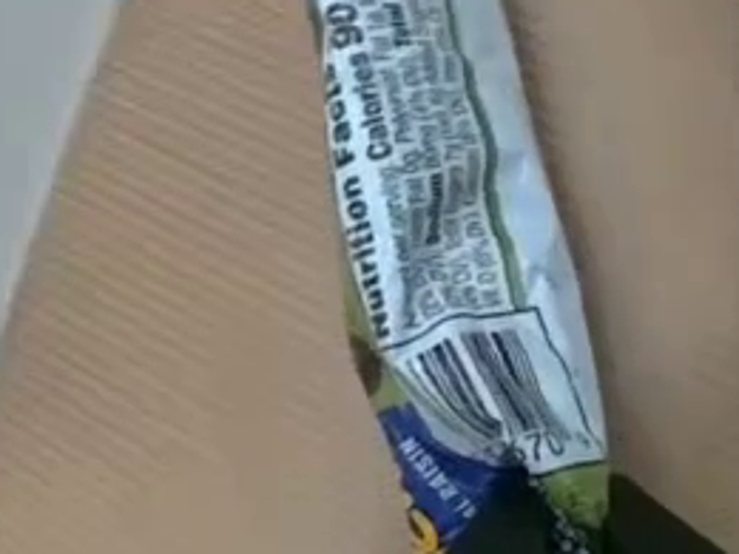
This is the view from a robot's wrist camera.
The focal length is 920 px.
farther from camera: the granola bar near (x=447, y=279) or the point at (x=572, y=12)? The point at (x=572, y=12) is more distant.
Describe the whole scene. A snack bar in a shiny white, green and blue wrapper lies on a tan surface with faint ridges, with its nutrition facts and barcode facing up. Dark parts of the gripper show at the bottom, next to the end of the wrapper. A pale grey area fills the upper left corner.
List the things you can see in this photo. A wrapped snack bar, a tan surface, a pale grey area at the upper left and dark gripper parts at the bottom edge.
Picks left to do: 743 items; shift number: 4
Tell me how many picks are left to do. 743 items
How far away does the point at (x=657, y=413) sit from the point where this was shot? I'd say 12.1 centimeters.
